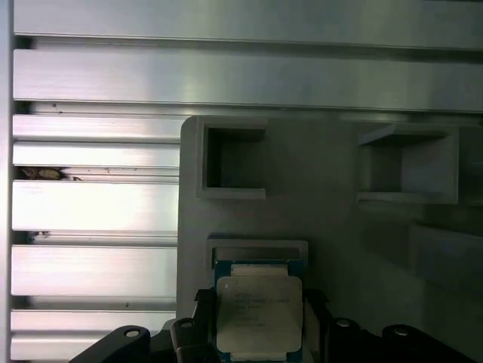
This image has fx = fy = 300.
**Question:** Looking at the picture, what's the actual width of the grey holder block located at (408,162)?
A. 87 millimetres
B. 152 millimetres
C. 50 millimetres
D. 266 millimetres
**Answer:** C

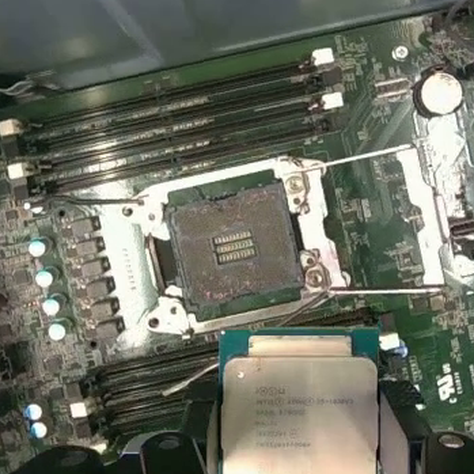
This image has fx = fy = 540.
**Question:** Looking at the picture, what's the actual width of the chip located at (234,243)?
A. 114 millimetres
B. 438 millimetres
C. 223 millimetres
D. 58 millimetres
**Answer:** D

